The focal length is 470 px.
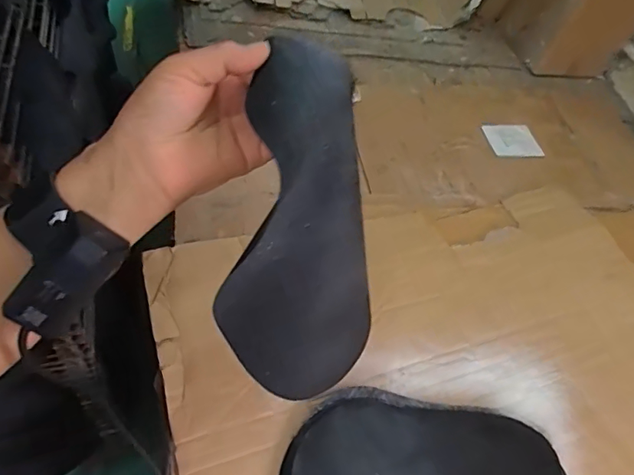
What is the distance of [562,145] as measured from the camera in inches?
44.16

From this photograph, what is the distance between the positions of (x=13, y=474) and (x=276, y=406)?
671 mm

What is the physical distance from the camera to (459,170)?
3.212 feet

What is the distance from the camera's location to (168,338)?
2.133 ft

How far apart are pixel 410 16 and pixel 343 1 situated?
0.611 ft

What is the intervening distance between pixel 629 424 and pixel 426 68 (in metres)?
0.895

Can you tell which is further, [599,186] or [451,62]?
[451,62]

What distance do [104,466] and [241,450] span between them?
767mm

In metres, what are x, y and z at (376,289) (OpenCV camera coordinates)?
(0.093, 0.082, 0.744)

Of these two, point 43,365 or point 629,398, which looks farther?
point 629,398

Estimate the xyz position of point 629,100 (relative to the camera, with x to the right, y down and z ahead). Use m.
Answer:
(0.864, -0.378, 1.308)

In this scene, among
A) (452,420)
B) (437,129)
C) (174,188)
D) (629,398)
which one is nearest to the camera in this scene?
(174,188)

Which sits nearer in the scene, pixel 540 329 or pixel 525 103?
pixel 540 329

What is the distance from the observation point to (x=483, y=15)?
1374mm

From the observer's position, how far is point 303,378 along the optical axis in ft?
1.299

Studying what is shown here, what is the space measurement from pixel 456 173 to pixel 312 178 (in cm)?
72.7

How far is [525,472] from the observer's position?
0.595 m

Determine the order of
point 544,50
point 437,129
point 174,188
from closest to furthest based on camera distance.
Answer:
point 174,188 < point 437,129 < point 544,50

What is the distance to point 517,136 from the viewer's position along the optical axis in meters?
1.094

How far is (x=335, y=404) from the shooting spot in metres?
0.617

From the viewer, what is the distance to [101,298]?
31.97 inches

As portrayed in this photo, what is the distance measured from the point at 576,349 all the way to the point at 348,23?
93.6cm

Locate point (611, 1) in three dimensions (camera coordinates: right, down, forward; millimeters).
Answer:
(725, -580, 1167)
